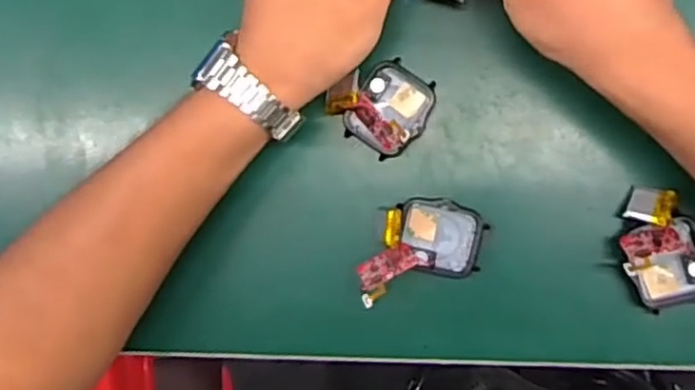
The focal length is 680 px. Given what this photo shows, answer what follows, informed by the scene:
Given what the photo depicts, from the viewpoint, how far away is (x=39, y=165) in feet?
1.285

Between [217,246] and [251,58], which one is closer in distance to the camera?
[251,58]

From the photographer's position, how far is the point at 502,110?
0.360 m

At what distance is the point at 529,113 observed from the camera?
1.179ft

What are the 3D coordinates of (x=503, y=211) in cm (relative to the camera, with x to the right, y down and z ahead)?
(8.3, 0.9, 36.0)

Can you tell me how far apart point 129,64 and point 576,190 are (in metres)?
0.260

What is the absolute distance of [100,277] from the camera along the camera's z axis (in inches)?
12.70

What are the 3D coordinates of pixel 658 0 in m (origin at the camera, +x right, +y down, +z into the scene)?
(0.125, -0.078, 0.273)

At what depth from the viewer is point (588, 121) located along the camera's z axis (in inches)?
13.98

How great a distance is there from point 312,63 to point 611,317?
20.4cm

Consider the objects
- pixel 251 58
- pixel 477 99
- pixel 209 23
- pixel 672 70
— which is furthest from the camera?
pixel 209 23

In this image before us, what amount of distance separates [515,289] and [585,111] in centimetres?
10.1

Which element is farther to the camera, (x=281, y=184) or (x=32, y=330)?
(x=281, y=184)

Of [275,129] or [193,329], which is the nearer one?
[275,129]

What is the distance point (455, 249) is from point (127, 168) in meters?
0.172

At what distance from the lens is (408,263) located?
0.351 m

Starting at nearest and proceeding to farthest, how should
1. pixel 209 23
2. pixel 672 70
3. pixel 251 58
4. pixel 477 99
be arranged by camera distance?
pixel 672 70 → pixel 251 58 → pixel 477 99 → pixel 209 23

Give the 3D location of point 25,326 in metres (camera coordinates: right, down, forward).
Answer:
(-0.151, 0.062, 0.318)

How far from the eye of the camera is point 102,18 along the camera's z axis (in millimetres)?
388

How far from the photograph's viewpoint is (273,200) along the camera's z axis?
1.235 feet

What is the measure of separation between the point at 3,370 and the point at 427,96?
24.6 cm

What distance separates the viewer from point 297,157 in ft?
1.225

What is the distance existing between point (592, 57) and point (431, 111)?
0.099m
